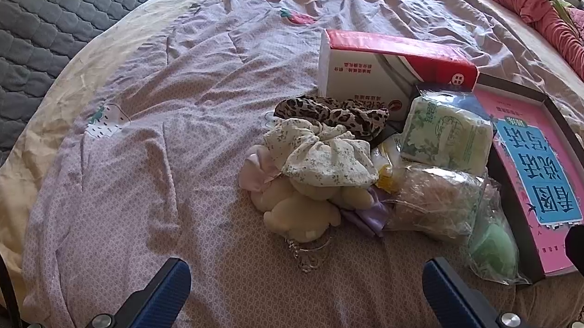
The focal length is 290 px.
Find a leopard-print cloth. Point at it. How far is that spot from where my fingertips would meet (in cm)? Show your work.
Where the fingertips would meet: pixel (307, 253), depth ≈ 13.1 cm
Leopard-print cloth: pixel (361, 121), depth ≈ 23.3 cm
Forward = object depth - fingertip depth = 23.3 - 13.1 = 10.2 cm
Right of the fingertips ≈ 4.5 cm
Down from the fingertips ≈ -8.3 cm
Total distance = sqrt(forward^2 + right^2 + down^2) = sqrt(10.2^2 + 4.5^2 + (-8.3)^2) = 13.9 cm
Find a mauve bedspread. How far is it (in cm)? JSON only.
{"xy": [140, 196], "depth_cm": 23.1}
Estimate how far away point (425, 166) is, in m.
0.215
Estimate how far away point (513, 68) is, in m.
0.424
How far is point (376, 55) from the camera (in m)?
0.260
